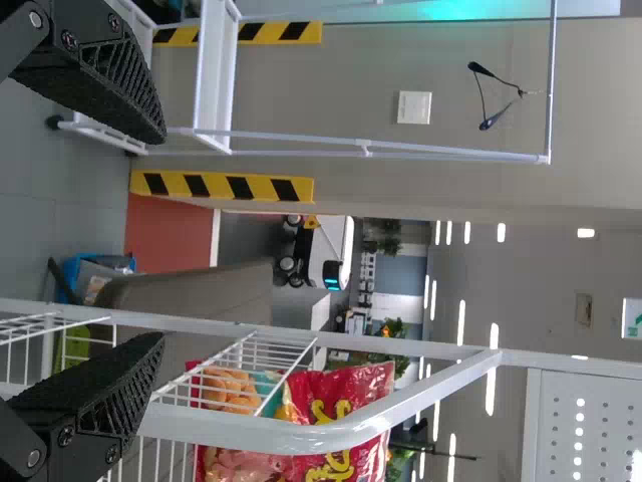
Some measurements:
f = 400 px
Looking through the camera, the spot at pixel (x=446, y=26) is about 1.45 metres away.
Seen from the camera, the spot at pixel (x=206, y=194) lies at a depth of 1.55 metres.
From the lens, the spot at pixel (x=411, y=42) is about 1.47 metres away.
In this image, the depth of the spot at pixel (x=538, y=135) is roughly 1.38 metres.
